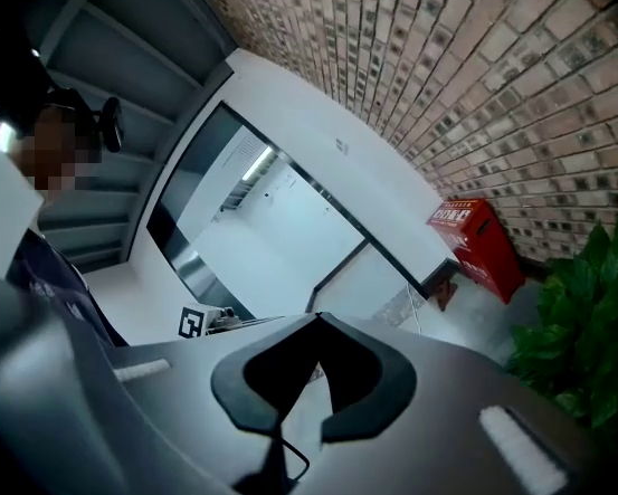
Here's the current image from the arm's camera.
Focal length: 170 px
What's the z-distance of the spot at pixel (386, 286) from the camera?
1.96 metres.
From the camera's point of view, is the spot at pixel (171, 307) or the spot at pixel (449, 156) farther away?
The spot at pixel (171, 307).
Which one is closer to the lens, the spot at pixel (349, 310) or the spot at pixel (361, 268), in this image?
The spot at pixel (349, 310).
How far does the camera sit from the spot at pixel (397, 210)?
1.12 metres.
